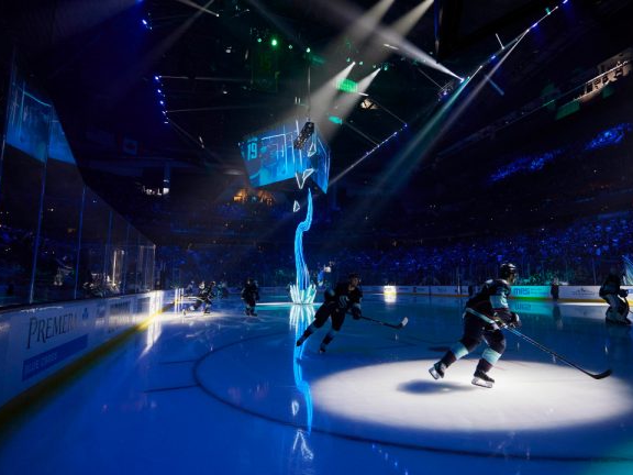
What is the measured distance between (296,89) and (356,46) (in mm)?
2933

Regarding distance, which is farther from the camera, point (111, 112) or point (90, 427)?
point (111, 112)

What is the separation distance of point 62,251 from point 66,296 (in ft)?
4.93

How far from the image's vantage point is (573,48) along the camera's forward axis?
13322mm

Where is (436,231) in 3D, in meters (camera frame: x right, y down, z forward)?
(12.08, -0.60, 36.99)

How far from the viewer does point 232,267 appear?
35830 millimetres

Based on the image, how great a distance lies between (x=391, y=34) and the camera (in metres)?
10.8

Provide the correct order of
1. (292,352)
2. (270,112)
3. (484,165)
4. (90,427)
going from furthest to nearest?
(484,165), (270,112), (292,352), (90,427)

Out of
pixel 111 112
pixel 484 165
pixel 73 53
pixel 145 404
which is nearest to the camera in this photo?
pixel 145 404

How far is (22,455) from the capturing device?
117 inches

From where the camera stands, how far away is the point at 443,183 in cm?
3886

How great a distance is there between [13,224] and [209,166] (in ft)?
92.2

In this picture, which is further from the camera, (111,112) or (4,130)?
(111,112)

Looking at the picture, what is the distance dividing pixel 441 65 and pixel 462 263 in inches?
844

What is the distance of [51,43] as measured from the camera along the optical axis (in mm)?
10995

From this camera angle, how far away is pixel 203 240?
126 ft

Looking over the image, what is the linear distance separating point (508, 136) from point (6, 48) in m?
28.0

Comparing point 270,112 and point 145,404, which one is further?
point 270,112

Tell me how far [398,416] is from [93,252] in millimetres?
7360

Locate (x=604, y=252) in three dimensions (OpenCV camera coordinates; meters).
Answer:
(17.93, 0.93, 22.18)

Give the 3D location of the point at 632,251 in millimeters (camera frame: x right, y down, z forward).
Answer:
(18893, 826, 21213)

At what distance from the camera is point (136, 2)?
10309 mm

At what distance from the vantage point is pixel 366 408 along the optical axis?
3.78 m
